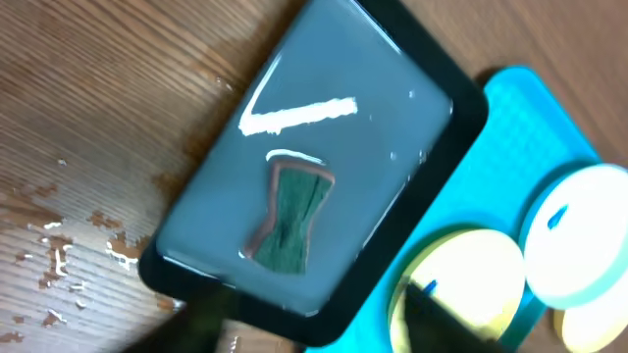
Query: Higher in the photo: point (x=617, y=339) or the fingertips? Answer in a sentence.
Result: In the photo, the fingertips appear higher than point (x=617, y=339).
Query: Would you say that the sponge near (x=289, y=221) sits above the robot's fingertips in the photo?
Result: Yes.
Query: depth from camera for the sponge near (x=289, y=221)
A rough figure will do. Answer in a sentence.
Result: In camera coordinates, the sponge near (x=289, y=221) has a depth of 10 in.
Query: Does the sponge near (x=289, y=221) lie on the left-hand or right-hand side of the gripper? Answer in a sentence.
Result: For alignment with the sponge near (x=289, y=221), the direction of travel is left.
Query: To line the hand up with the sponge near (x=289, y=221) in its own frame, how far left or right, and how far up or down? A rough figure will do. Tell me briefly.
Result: Move 1 in to the left and 3 in down.
